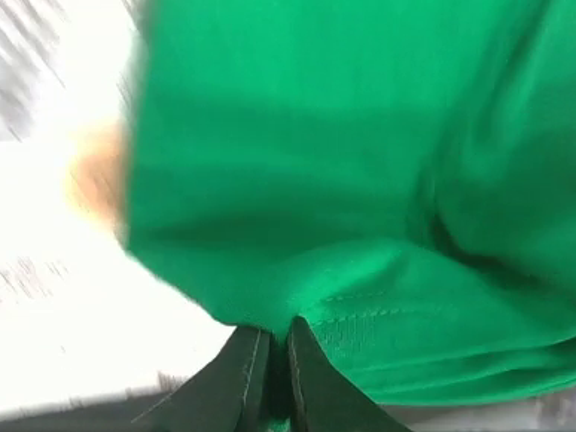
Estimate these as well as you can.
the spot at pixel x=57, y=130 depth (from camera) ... 16.9 centimeters
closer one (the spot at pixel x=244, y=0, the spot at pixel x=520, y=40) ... The spot at pixel x=244, y=0
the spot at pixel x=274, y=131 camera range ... 19.0 centimeters
